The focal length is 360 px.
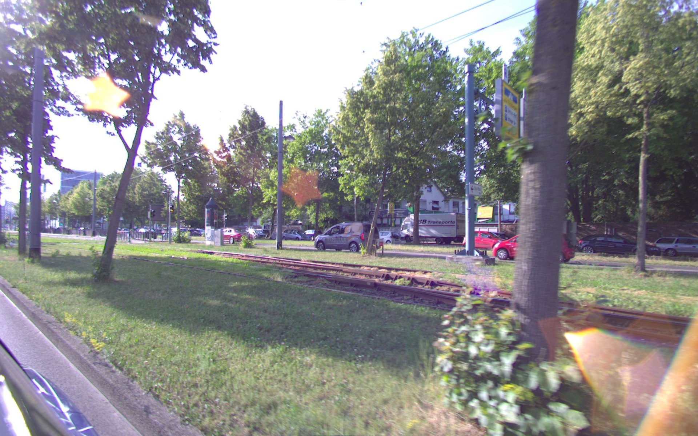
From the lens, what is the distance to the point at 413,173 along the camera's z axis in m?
16.3

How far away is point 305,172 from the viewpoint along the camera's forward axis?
40.1 metres

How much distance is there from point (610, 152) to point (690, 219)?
12.3 m

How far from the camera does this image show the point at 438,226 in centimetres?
4079

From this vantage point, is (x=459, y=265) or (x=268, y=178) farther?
(x=268, y=178)

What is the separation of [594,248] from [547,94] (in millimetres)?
16916

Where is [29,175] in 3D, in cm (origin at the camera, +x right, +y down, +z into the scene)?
(-1280, -164, 1479)

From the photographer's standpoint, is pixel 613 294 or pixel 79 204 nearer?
pixel 613 294

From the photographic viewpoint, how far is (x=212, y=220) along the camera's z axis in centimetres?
4684

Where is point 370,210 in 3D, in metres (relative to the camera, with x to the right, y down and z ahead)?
(4.43, -1.03, 60.58)

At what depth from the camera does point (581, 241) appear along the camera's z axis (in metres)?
16.2

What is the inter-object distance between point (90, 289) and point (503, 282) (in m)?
9.56

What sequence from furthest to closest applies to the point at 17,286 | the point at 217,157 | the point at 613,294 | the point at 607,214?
1. the point at 607,214
2. the point at 217,157
3. the point at 17,286
4. the point at 613,294

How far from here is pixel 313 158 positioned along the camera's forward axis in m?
43.6

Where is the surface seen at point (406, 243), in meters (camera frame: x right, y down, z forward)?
(5.59, 2.34, 32.38)

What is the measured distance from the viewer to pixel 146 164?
30571 mm

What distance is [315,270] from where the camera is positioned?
12433 millimetres

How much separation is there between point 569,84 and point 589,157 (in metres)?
33.1

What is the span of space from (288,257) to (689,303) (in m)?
14.1

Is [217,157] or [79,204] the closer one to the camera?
[217,157]

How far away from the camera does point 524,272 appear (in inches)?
439

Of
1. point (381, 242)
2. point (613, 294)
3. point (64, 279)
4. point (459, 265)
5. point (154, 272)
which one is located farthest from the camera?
point (381, 242)

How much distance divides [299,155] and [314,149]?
2.29 metres
